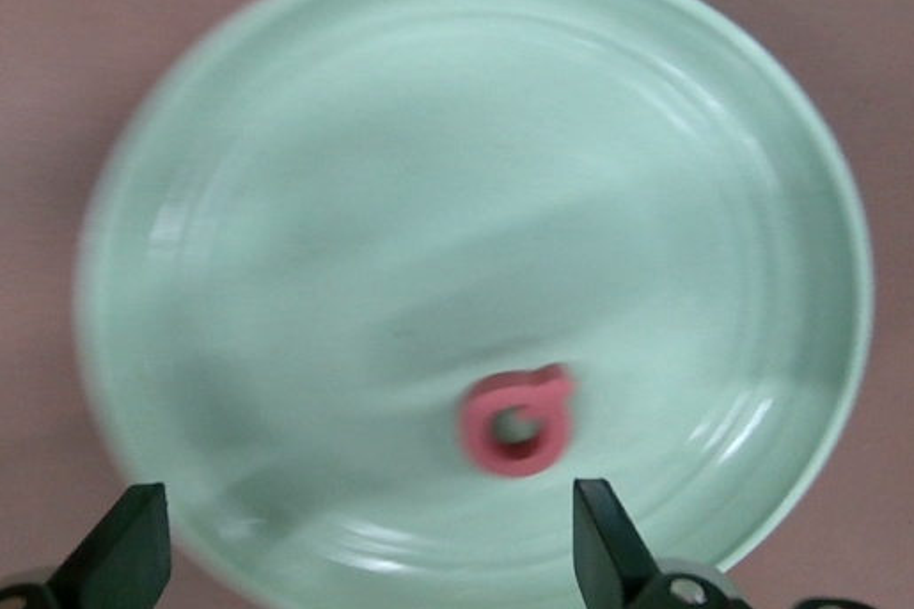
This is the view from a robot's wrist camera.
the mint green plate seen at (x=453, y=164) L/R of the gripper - Right
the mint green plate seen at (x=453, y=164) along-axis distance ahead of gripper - 26 millimeters
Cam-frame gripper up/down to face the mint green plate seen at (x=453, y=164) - Up
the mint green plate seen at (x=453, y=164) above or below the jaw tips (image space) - Above
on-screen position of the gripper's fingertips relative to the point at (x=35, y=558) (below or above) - Above
